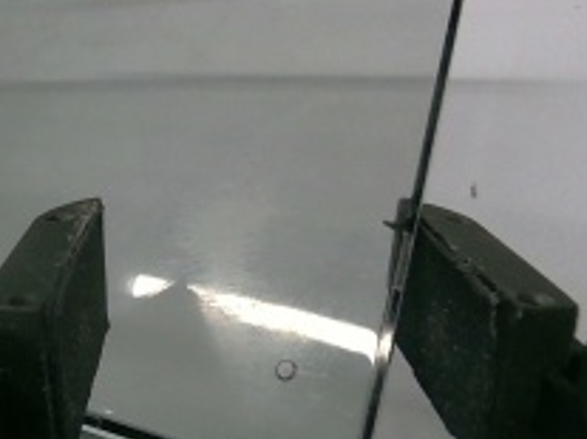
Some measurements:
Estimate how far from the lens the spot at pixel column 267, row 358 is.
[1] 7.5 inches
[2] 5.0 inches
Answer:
[2]
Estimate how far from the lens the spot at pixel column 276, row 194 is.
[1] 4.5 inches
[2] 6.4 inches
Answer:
[2]
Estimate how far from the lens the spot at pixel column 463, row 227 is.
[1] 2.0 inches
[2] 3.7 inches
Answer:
[2]
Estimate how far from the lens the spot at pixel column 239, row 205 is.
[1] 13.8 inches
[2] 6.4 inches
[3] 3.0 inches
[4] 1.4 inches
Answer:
[2]
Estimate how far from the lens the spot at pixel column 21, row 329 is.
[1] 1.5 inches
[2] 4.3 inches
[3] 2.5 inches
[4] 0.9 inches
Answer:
[3]
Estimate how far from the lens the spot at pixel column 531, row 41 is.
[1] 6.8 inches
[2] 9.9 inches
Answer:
[1]
